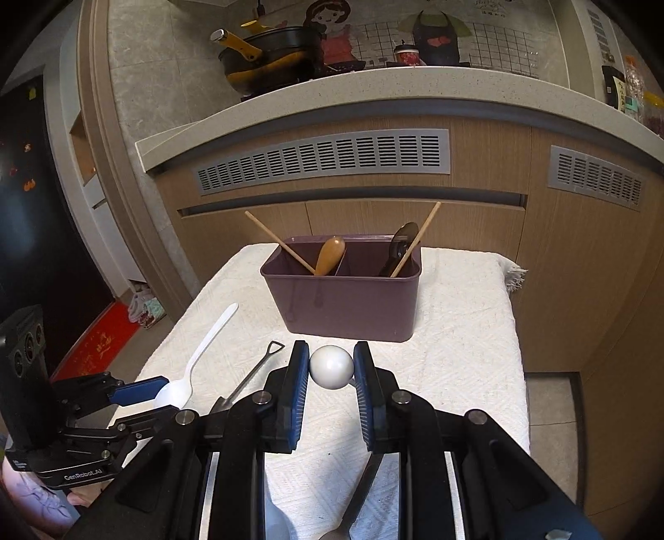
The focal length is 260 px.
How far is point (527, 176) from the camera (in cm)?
31.3
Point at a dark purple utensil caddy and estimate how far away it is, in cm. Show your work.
Pixel: (353, 304)
Edge pixels: (265, 280), (417, 290)
Size in pixels = √((417 − 265)² + (290 − 280)²) = 152 px
Actual size ≈ 17.5 cm
Distance from the camera = focal length × actual size / size in pixels = 260 × 17.5 / 152 = 29.9 cm
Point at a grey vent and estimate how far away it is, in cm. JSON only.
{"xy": [381, 150], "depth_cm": 39.3}
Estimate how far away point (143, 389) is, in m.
0.155
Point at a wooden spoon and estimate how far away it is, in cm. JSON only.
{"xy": [333, 250], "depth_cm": 32.3}
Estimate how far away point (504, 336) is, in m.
0.277
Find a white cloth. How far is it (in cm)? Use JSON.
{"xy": [460, 360], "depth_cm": 26.9}
